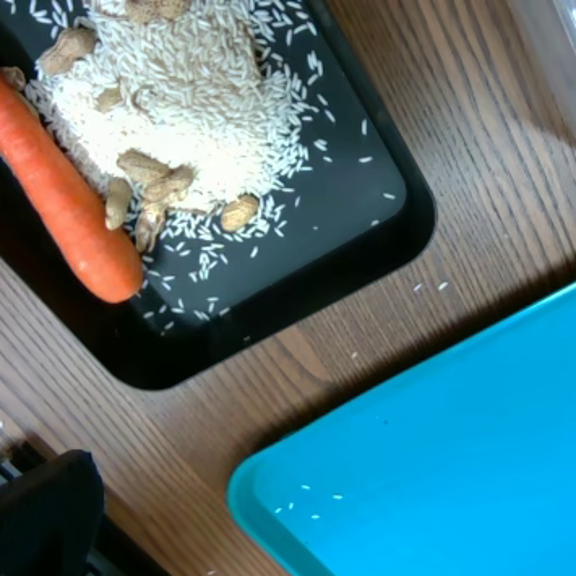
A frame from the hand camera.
How big is the sideways gap from the hand to the carrot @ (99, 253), and which way? Use a full sentence.

Lining my fingers up with the carrot takes a sideways move of 0.123 meters left.

How far apart are the jaw tips and the black tray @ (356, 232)? Tell me briefly.

The black tray sits 0.195 meters from the gripper's fingertips.

How far past the fingertips, in the pointing direction, is the carrot? Use a full sentence.

The forward distance from the fingertips along the approach axis to the carrot is 0.167 meters.

